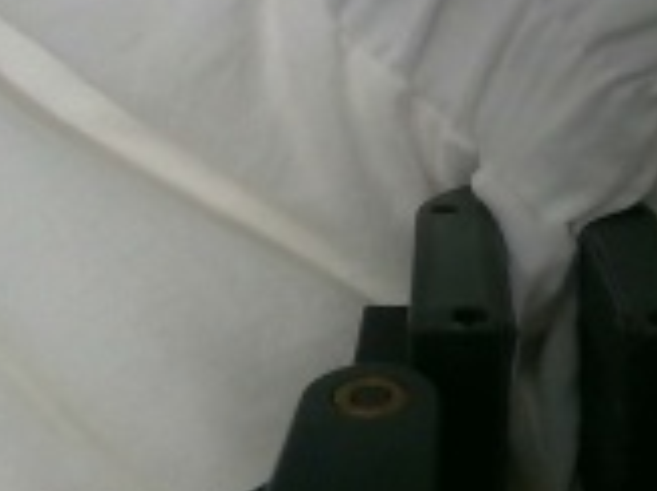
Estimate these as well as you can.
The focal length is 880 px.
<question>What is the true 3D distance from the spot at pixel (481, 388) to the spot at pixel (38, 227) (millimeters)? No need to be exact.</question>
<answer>74</answer>
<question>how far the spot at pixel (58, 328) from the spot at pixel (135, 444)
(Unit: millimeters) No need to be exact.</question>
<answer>20</answer>
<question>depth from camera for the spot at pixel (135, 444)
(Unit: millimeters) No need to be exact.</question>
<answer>112</answer>
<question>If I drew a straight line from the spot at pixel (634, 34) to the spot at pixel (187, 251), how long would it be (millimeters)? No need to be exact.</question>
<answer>63</answer>
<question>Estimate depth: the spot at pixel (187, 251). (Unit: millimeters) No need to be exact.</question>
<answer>118</answer>
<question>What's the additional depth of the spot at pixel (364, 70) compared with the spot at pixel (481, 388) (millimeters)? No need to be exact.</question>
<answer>41</answer>
